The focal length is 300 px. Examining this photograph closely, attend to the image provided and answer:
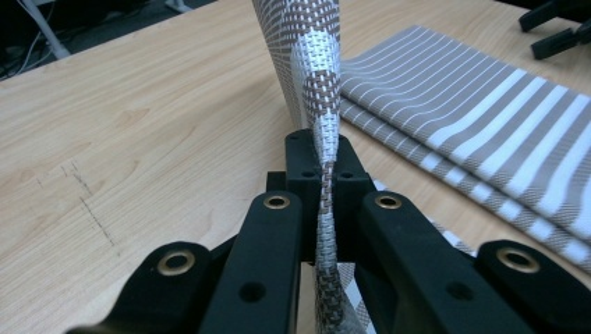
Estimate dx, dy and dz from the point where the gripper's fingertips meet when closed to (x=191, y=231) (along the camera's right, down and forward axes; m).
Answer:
(-0.086, 0.055, 0.128)

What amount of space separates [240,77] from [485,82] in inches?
11.65

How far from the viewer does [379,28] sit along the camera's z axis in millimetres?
454

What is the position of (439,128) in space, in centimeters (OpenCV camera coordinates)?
(12.9, -3.5, 27.0)

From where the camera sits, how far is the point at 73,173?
27.4 centimetres

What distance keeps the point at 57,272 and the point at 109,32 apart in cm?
204.0

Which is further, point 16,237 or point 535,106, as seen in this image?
point 535,106

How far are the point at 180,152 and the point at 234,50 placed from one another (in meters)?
0.191

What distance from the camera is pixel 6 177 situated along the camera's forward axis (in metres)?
0.270

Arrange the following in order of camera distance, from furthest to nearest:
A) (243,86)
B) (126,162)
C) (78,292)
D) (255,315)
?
(243,86) > (126,162) > (78,292) > (255,315)

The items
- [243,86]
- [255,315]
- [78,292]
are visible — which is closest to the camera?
[255,315]

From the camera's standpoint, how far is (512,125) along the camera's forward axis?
1.012ft

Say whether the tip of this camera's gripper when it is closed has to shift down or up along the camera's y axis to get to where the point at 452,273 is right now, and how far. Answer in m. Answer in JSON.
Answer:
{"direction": "down", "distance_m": 0.024}

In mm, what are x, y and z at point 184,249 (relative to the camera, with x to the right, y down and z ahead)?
(-24, 18, 64)

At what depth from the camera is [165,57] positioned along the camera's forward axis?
1.311 ft

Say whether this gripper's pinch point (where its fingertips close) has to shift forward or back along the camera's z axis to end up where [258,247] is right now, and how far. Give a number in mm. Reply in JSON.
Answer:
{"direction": "back", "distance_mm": 43}

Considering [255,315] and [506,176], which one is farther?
[506,176]

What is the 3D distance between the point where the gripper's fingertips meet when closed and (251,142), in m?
0.198

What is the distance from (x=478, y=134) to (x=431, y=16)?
0.934 feet

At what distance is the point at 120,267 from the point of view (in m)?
0.218

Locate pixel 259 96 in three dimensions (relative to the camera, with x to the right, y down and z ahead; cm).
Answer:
(-4.1, -8.1, 34.6)

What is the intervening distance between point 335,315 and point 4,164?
1.124 feet

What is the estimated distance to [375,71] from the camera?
1.221 feet

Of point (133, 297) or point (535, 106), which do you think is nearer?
point (133, 297)

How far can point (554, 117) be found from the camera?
31.7 centimetres

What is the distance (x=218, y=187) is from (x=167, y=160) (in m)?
0.061

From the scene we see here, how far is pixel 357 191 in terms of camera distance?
9.0 centimetres
